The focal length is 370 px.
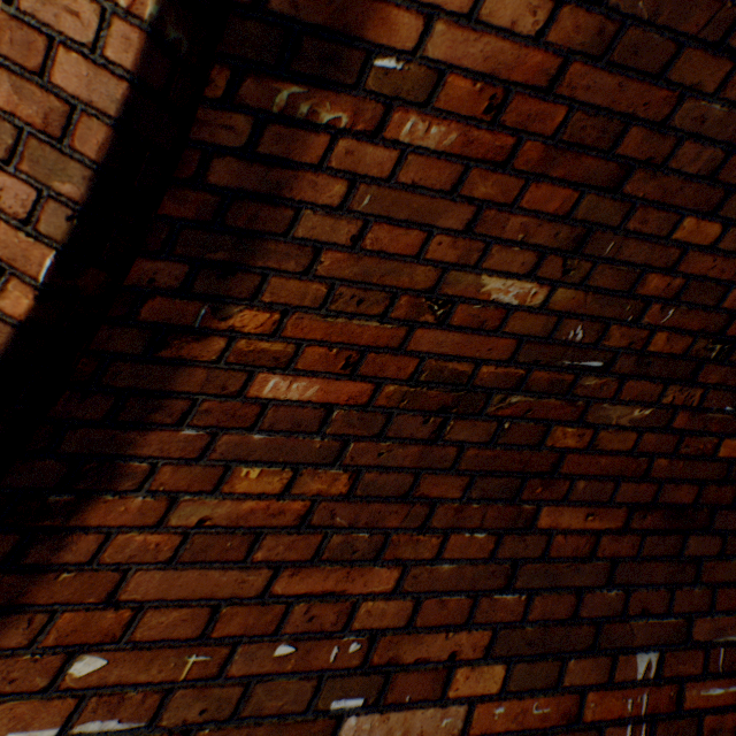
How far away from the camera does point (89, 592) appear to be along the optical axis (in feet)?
2.83

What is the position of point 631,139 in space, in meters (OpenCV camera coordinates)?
(0.71, -0.62, 0.99)

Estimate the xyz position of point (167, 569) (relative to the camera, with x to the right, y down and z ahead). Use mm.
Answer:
(-494, 497, 906)

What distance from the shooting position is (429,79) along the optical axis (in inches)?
34.2

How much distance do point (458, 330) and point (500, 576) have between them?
74cm

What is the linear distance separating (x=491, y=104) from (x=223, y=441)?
42.8 inches

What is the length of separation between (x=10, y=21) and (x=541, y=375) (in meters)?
1.43

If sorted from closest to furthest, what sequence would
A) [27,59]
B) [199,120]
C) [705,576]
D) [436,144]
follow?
[27,59]
[199,120]
[436,144]
[705,576]

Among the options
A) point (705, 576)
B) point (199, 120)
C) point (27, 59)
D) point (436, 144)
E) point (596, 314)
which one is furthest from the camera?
point (705, 576)

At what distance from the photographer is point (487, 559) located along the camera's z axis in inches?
42.8

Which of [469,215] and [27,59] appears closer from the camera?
[27,59]

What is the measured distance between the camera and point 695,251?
3.78ft

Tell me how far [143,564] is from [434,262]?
1.07 meters

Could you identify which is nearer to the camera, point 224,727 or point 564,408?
point 224,727

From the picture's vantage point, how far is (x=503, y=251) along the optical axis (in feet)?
3.43

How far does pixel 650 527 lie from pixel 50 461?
69.6 inches

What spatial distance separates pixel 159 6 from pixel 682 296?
1.53 metres

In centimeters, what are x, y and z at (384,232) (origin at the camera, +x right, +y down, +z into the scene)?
(4, -36, 98)

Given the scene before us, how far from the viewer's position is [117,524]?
899 mm

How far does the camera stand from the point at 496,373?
1119 mm

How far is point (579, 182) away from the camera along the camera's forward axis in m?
1.02

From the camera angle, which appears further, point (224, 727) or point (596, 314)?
point (596, 314)

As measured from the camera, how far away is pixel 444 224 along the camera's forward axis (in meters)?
1.00
